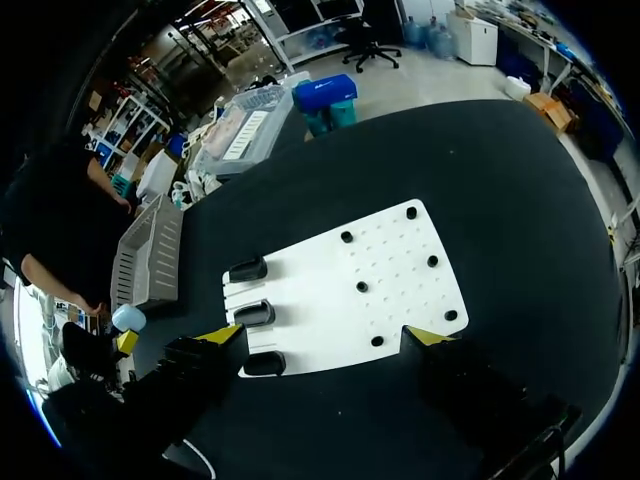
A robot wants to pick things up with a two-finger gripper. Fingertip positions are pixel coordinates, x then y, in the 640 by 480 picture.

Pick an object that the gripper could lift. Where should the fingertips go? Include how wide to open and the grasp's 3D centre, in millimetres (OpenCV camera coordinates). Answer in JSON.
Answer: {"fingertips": [[251, 254], [257, 293]], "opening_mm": 57, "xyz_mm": [-94, 30, 271]}

